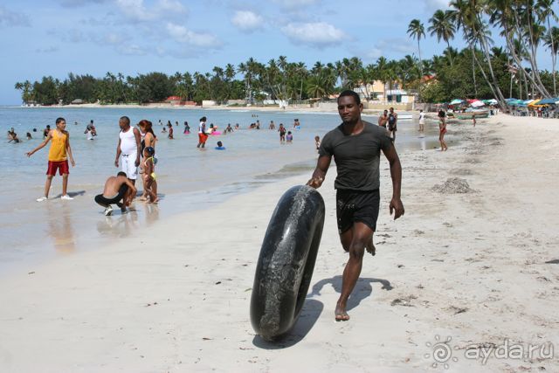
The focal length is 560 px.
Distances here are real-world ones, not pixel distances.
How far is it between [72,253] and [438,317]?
4.68 meters

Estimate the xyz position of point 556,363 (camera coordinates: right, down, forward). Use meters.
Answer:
(1.77, 1.13, 3.60)

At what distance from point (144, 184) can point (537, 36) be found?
6161 cm

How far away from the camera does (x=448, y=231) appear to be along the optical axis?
725 cm

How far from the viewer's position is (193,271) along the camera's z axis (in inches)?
235

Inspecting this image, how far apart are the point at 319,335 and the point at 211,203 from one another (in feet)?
22.6

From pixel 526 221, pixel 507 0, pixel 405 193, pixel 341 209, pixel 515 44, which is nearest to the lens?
pixel 341 209

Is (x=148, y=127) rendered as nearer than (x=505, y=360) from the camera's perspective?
No

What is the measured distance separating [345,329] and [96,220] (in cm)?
629

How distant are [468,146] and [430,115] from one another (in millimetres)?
48832

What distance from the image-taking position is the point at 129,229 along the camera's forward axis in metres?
8.59

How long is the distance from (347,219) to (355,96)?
1.01 m

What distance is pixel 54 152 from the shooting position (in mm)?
11172

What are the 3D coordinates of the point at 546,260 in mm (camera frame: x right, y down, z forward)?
(2723, 758, 5738)

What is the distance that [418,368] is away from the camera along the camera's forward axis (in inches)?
144

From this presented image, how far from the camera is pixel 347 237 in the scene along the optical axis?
15.4ft

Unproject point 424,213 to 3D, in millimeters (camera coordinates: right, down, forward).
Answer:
(2198, 409, 8500)

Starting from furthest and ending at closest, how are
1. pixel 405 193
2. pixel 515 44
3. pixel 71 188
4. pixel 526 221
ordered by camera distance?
pixel 515 44 > pixel 71 188 > pixel 405 193 > pixel 526 221

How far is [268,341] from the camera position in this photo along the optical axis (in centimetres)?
409

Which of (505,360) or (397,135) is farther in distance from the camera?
(397,135)

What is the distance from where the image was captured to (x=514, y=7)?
53.5 metres

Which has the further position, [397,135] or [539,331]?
[397,135]

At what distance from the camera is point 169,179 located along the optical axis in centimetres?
1565
